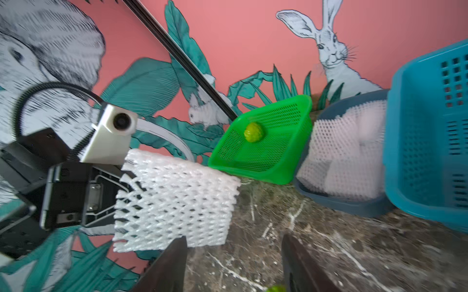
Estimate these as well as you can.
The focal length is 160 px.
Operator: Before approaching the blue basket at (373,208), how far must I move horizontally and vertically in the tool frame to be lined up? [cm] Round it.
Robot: The gripper should go 21 cm to the right and 10 cm down.
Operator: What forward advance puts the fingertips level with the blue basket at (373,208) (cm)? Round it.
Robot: About 12 cm along the axis.
